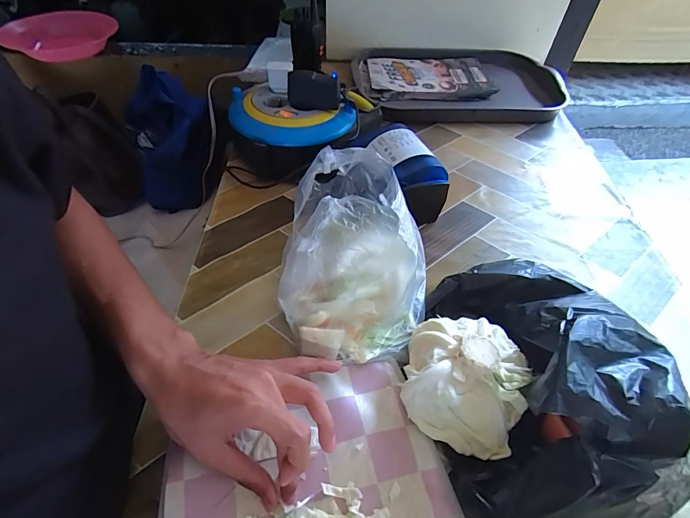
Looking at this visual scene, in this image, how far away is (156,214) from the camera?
750 mm

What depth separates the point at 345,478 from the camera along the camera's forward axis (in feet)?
1.001

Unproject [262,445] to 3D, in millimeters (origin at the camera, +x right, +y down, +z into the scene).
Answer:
(-65, 147, 308)

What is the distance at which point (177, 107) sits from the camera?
2.142 feet

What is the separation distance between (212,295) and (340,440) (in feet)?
0.682

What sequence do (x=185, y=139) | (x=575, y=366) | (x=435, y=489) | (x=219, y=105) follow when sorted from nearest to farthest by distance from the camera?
(x=575, y=366) < (x=435, y=489) < (x=219, y=105) < (x=185, y=139)

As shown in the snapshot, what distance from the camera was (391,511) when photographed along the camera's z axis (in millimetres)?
293

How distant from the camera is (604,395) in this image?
26.0 centimetres

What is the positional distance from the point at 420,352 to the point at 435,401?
0.164 ft

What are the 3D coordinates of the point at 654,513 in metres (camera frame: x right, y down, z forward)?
(0.222, 0.182, 0.273)

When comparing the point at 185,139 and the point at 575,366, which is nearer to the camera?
the point at 575,366

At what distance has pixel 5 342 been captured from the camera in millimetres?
190

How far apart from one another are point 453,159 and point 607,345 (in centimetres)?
40.8

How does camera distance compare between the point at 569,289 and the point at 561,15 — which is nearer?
the point at 569,289

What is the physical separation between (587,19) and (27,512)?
4.298ft

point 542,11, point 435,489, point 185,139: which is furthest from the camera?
point 542,11

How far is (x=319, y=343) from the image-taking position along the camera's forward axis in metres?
0.354

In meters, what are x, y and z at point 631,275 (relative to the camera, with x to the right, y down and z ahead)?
(0.362, 0.021, 0.482)

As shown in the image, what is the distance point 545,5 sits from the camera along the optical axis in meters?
0.832

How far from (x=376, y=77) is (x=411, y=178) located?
402mm

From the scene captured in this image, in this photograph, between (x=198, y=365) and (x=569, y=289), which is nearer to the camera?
(x=198, y=365)

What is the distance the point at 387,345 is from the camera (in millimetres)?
376

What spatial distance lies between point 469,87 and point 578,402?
0.677 meters
